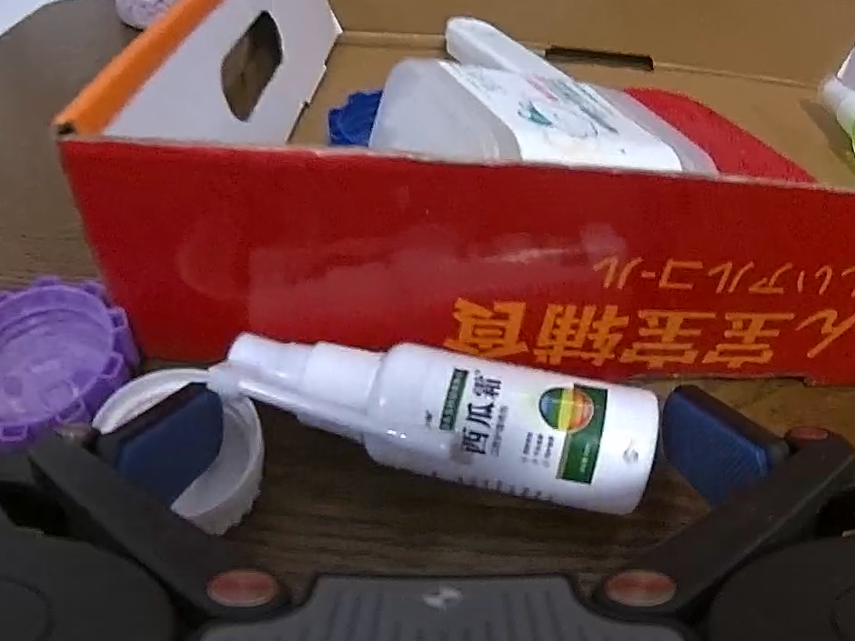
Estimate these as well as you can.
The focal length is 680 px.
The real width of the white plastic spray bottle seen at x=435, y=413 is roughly 3 centimetres.
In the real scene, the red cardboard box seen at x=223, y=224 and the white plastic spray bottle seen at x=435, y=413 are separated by 6 centimetres, point to point.
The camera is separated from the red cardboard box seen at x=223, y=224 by 14 centimetres.
